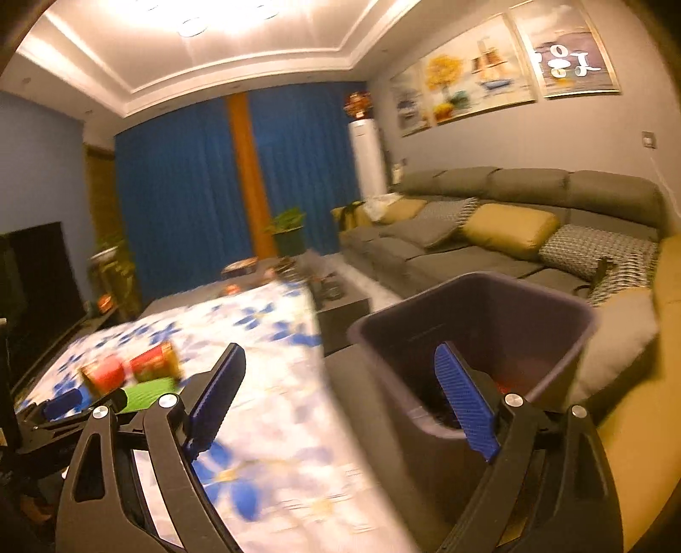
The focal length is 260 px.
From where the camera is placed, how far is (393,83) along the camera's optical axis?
8.256ft

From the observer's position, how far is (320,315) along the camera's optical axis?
1.064m

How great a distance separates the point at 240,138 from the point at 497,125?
2872 mm

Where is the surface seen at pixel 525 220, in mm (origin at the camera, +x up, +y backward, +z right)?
(324, -1196, 1060)

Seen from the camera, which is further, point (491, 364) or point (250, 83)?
point (250, 83)

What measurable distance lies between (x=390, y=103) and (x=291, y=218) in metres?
2.419

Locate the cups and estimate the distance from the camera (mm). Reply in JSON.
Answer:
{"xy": [155, 362], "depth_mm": 314}

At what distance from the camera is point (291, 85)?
2823 mm

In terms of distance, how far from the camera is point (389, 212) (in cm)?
252.5

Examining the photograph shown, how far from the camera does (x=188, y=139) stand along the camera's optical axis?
263.2 centimetres

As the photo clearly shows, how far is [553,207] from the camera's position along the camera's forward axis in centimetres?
117.6

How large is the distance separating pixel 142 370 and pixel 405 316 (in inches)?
16.07

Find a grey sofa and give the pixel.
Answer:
[474,268]

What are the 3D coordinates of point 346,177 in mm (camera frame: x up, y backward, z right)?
(1348, -3360, 98)

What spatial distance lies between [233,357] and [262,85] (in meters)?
3.704

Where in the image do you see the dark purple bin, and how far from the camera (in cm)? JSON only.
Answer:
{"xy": [481, 323], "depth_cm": 36.9}

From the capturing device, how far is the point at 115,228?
2.362 m

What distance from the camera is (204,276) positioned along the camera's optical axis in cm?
313.6

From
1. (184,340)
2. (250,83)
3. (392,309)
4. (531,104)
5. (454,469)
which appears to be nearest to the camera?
(454,469)

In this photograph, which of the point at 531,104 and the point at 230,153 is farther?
the point at 230,153
